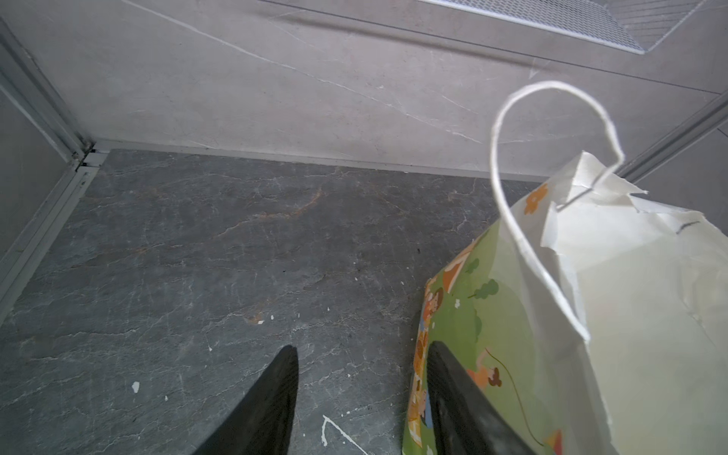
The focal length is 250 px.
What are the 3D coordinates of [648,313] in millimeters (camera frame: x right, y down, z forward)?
(253, 82, 226)

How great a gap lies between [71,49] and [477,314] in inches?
22.91

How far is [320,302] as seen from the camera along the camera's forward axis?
1.159 ft

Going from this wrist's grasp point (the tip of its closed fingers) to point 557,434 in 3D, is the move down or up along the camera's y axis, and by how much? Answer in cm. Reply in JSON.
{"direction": "down", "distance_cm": 5.3}

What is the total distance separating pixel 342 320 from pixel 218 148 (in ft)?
1.24

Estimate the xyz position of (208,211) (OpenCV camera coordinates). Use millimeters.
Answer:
(-241, -6, 394)

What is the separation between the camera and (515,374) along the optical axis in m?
0.16

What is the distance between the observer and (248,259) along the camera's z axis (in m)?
0.37

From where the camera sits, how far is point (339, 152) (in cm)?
51.8

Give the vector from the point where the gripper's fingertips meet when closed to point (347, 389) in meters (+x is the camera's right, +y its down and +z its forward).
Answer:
(-0.019, 0.144, 0.210)

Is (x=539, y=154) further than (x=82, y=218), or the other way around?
(x=539, y=154)

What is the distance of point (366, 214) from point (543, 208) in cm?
30.5

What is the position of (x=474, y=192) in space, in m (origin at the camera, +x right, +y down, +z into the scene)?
(0.234, -0.046, 0.540)

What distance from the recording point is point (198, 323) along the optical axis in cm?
31.0

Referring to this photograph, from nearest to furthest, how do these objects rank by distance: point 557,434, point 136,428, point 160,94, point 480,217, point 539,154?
point 557,434 < point 136,428 < point 160,94 < point 480,217 < point 539,154

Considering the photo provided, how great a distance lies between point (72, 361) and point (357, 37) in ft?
1.63

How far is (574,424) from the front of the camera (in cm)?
12.0

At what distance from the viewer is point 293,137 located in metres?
0.48

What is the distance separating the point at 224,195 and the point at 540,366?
17.28 inches

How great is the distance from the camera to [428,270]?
415 mm

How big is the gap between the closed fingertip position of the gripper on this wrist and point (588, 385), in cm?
10.6

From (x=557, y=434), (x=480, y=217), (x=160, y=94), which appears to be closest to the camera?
(x=557, y=434)

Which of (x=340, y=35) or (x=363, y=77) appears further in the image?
(x=363, y=77)

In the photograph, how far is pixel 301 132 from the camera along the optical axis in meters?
0.48

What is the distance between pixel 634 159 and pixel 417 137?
1.902 feet

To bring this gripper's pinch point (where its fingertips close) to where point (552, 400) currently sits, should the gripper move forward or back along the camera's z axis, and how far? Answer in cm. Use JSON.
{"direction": "forward", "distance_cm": 4.2}

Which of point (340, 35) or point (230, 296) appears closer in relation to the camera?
point (230, 296)
